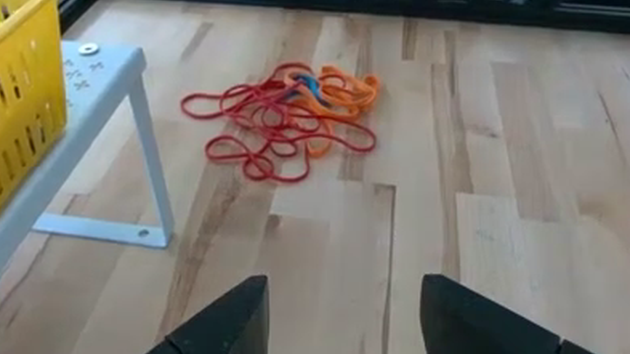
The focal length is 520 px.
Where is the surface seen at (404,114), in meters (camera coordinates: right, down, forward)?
(0.078, -0.054, 0.456)

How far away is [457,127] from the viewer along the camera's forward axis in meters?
0.445

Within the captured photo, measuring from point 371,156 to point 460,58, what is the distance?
0.604ft

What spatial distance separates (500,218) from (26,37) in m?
0.309

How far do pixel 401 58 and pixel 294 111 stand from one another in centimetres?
14.2

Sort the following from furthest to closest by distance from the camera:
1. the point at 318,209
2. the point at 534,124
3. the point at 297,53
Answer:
the point at 297,53 → the point at 534,124 → the point at 318,209

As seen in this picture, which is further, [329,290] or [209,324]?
[329,290]

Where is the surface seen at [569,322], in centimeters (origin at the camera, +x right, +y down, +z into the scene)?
(15.1, 8.7, 30.5)

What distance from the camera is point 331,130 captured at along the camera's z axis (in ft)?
1.432

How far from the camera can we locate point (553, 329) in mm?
302

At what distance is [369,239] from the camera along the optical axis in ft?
1.148

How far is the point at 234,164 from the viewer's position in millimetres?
405

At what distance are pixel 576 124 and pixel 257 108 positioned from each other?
27.4cm

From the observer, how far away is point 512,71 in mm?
512

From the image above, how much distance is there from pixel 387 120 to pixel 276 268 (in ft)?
0.594

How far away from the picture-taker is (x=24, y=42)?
165 mm

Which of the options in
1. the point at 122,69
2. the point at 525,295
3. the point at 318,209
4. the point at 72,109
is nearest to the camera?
the point at 72,109

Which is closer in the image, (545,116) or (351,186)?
(351,186)

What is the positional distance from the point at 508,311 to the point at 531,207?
12.34 inches

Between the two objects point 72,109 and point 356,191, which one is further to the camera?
point 356,191

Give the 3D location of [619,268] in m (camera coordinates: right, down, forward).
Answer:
(0.197, 0.059, 0.336)

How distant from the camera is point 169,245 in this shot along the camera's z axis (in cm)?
34.3

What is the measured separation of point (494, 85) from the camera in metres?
0.493
